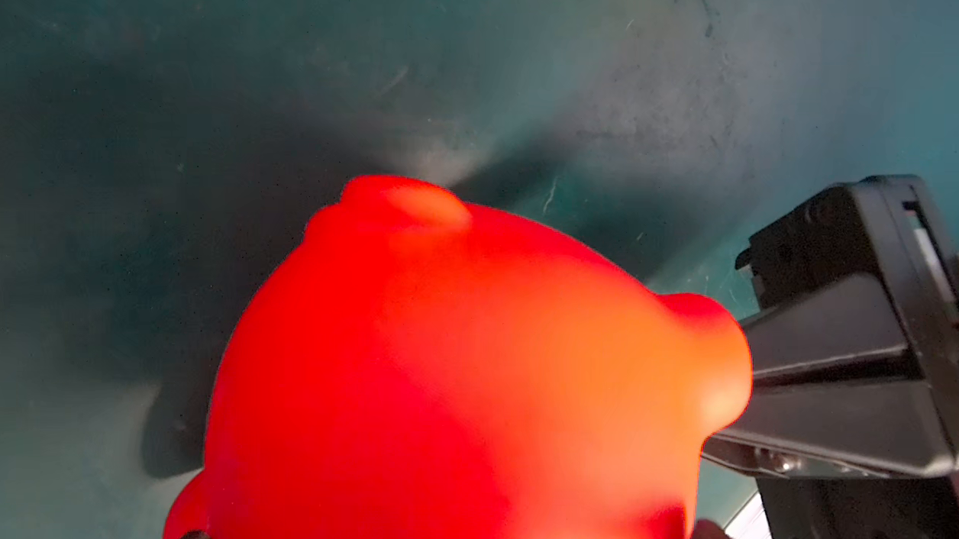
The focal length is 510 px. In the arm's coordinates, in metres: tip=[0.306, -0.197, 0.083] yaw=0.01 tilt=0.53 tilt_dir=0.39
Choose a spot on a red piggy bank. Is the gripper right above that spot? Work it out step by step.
Red piggy bank: at (468, 401)
Spot straight below the gripper: (448, 512)
Error right in the image ≈ -0.001 m
Error up in the image ≈ 0.027 m
Image right, in the arm's axes = (cos(yaw), sin(yaw)) = (cos(0.01), sin(0.01)) = (1.000, 0.010)
Image up, in the arm's axes = (-sin(yaw), cos(yaw)) = (-0.010, 1.000)
Move = error right × image right + error up × image up = -0.001 × (1.000, 0.010) + 0.027 × (-0.010, 1.000) = (-0.001, 0.027) m
New position = tip + move = (0.306, -0.197) + (-0.001, 0.027) = (0.305, -0.170) m
Distance to move = √((-0.001)² + 0.027²) = 0.027 m
Lined up (within 0.02 m)? 0.027 ≥ 0.02, so no
